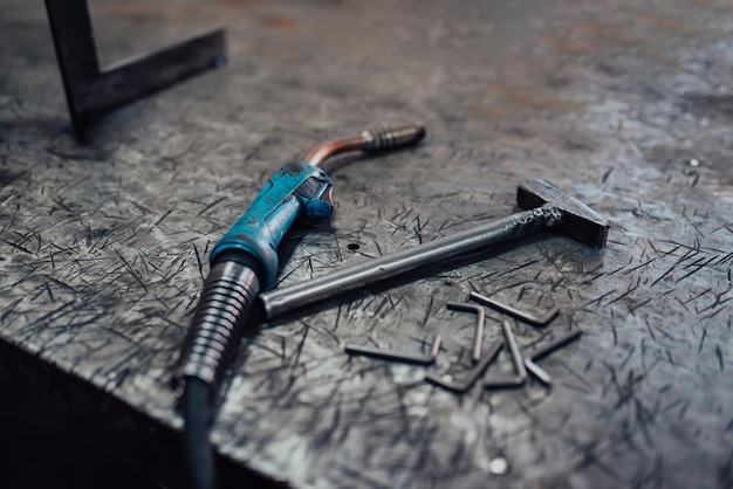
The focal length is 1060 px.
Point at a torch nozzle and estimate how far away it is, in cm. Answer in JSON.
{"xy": [368, 142], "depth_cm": 92.9}
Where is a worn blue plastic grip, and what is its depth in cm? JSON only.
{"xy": [278, 215], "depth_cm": 76.3}
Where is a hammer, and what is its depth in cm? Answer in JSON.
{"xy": [453, 246], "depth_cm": 76.6}
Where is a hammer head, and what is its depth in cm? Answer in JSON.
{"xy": [568, 208], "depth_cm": 79.9}
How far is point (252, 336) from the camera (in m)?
0.70
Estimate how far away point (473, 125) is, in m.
1.01
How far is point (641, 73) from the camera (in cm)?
114.0
